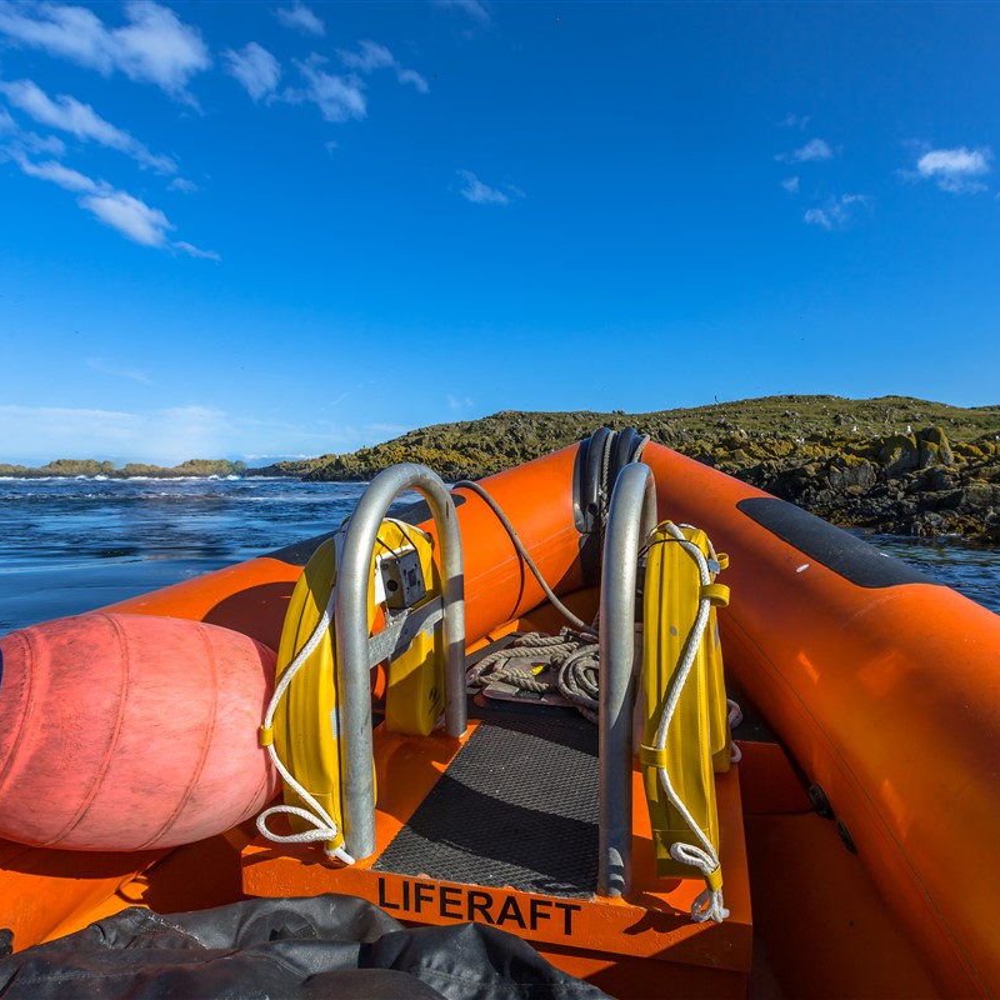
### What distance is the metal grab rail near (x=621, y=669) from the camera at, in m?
about 1.034m

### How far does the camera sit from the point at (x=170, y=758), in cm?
about 104.6cm

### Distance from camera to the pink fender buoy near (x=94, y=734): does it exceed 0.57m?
yes

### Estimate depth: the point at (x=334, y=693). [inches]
about 44.6in

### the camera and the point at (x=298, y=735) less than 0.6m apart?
no

